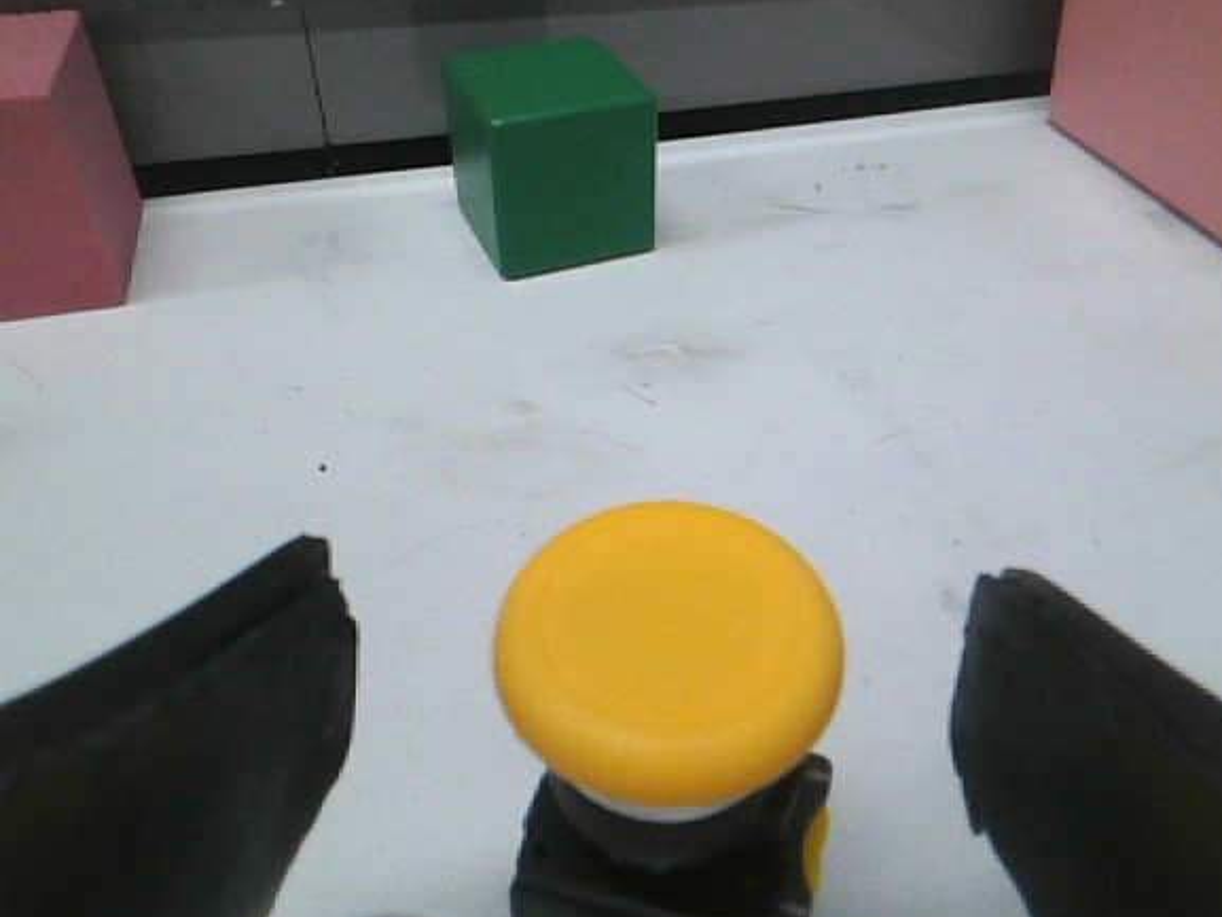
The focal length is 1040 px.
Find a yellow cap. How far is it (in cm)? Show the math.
Location: (670, 640)
Edges: (496, 654), (841, 654)
Size in pixels = 841 - 496 = 345 px
Real size ≈ 3.6 cm
Distance from the camera = focal length · real size / size in pixels = 1040 · 3.6 / 345 = 10.9 cm
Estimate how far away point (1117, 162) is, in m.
0.362
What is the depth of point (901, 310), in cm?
29.7
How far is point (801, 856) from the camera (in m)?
0.129
